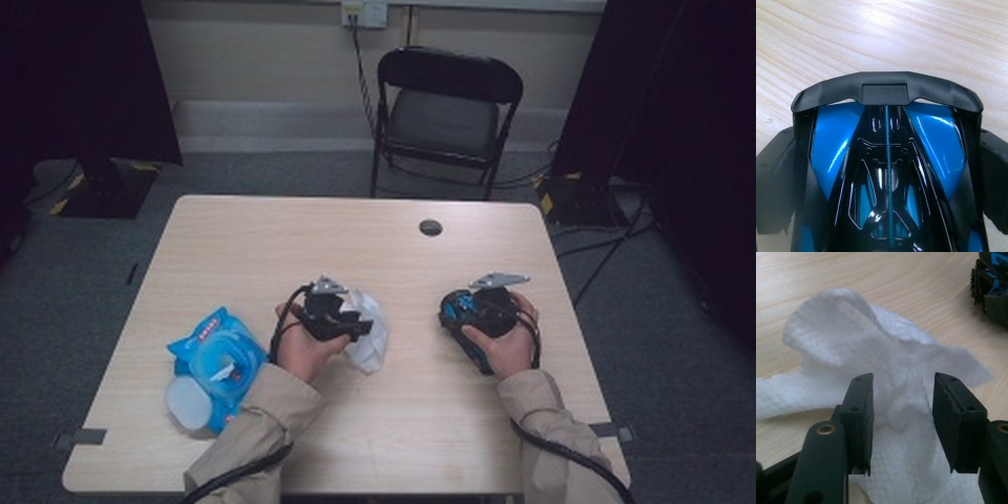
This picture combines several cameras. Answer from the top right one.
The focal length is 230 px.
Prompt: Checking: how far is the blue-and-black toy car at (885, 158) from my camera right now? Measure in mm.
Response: 73 mm

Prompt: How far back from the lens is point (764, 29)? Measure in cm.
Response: 17.2 cm

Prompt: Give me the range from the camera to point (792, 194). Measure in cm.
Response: 7.1 cm

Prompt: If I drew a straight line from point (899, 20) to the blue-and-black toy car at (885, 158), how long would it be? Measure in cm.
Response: 13.8 cm

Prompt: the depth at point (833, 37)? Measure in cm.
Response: 16.7 cm

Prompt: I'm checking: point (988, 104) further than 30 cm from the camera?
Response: no

